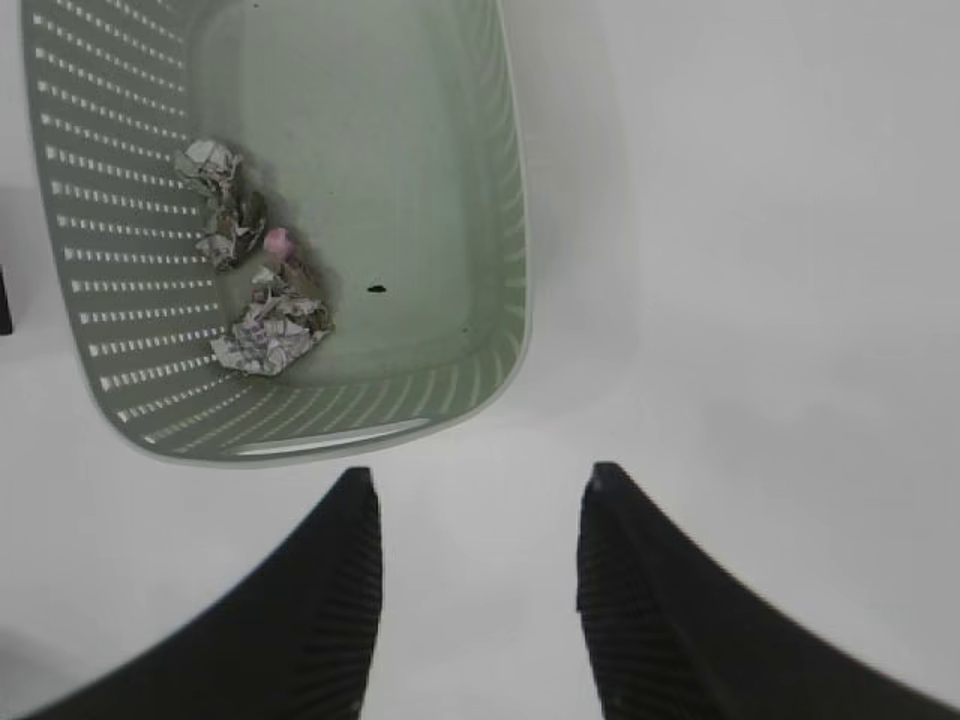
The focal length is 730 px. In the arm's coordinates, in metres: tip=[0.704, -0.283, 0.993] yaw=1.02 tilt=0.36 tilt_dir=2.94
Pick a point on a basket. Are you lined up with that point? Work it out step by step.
Basket: at (92, 225)
Spot straight below the gripper: (514, 380)
Error right in the picture: about -0.151 m
Error up in the picture: about 0.049 m
Picture right, in the arm's axes = (cos(yaw), sin(yaw)) = (cos(1.02), sin(1.02)) = (0.523, 0.852)
Picture up, in the arm's axes = (-sin(yaw), cos(yaw)) = (-0.852, 0.523)
Move = error right * picture right + error up * picture up = -0.151 * (0.523, 0.852) + 0.049 * (-0.852, 0.523) = (-0.121, -0.103) m
Target = tip + move = (0.704, -0.283) + (-0.121, -0.103) = (0.583, -0.386) m
Distance to move = sqrt((-0.121)^2 + (-0.103)^2) = 0.159 m
Lined up (within 0.02 m)? 0.159 >= 0.02, so no
